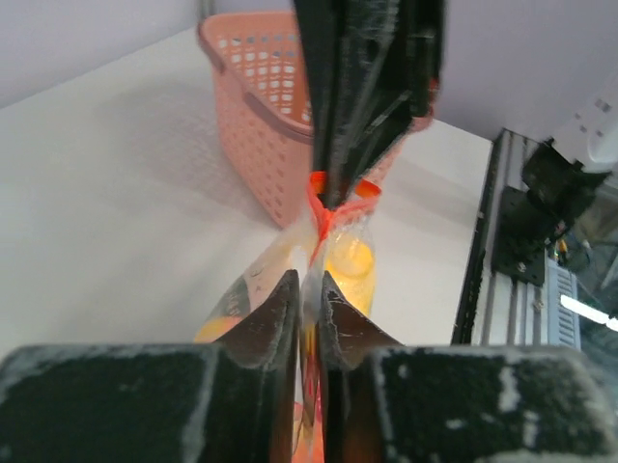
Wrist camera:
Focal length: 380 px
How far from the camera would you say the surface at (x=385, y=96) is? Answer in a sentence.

The range from the camera to the surface at (x=385, y=96) is 198mm.

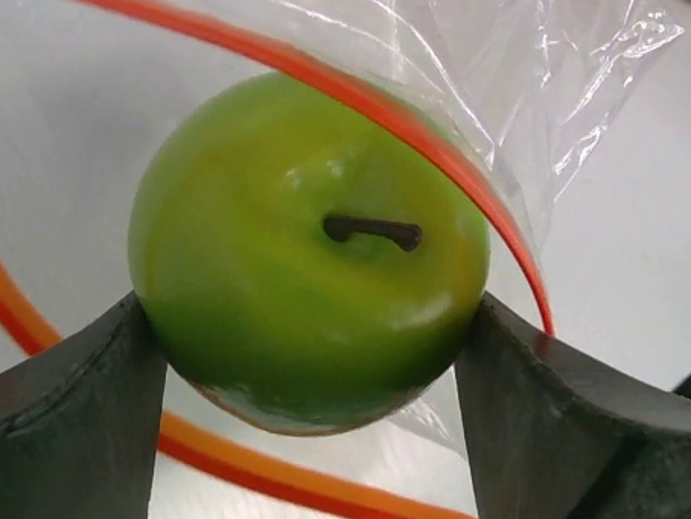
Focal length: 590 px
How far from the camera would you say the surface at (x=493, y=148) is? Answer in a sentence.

The range from the camera to the surface at (x=493, y=148) is 248mm.

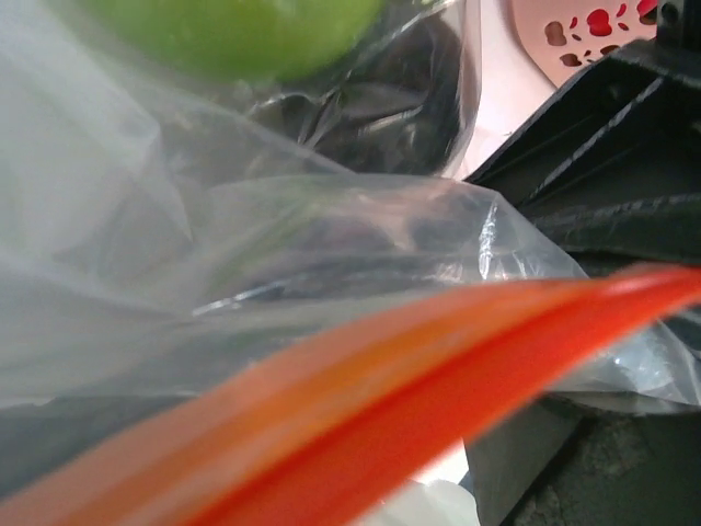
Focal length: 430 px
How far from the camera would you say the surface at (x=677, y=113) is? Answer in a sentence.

The range from the camera to the surface at (x=677, y=113) is 116mm.

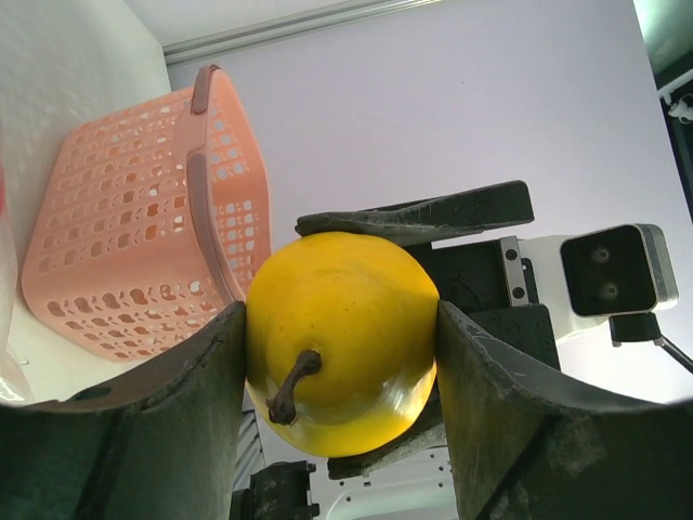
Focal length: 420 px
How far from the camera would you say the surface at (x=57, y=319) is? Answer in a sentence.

The range from the camera to the surface at (x=57, y=319) is 337mm.

